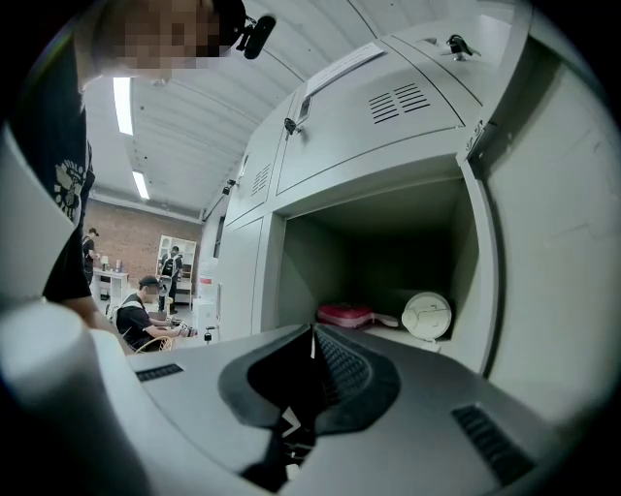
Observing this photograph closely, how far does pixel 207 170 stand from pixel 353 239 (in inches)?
117.21

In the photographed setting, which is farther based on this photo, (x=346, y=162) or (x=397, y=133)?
(x=346, y=162)

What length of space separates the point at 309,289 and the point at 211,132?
2.342 meters

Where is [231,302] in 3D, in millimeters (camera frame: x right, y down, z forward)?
(-185, 120, 301)

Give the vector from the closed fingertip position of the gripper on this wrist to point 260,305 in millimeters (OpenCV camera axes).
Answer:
(-73, 33, 107)

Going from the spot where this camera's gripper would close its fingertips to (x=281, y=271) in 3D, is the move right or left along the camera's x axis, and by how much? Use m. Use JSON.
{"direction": "left", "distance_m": 0.045}

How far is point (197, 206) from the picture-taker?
3554 millimetres

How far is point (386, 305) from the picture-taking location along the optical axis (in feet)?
1.414

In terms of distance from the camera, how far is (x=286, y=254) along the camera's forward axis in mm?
262

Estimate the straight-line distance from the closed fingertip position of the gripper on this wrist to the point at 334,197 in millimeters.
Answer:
137

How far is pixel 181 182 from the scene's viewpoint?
2357 mm

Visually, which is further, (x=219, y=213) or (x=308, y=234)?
(x=219, y=213)

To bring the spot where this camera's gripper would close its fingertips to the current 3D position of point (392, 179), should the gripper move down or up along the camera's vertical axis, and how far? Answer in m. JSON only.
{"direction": "up", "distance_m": 0.121}

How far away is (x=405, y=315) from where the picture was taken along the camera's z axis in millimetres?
232

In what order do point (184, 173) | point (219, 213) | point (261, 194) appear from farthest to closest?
point (219, 213) → point (184, 173) → point (261, 194)

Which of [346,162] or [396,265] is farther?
[396,265]

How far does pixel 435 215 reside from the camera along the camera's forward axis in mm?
220

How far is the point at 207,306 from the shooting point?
1.405 m

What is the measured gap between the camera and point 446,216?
0.698ft

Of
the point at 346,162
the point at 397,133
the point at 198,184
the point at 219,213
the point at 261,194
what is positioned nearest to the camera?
the point at 397,133

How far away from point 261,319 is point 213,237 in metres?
4.179

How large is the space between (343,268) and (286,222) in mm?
245

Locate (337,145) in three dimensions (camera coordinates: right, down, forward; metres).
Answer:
(0.032, -0.134, 0.163)

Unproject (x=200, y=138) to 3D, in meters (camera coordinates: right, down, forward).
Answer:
(-1.533, -1.543, 1.421)

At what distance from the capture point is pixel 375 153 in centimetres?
12.4

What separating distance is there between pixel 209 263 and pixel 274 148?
5.551 feet

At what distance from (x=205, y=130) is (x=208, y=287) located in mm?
2000
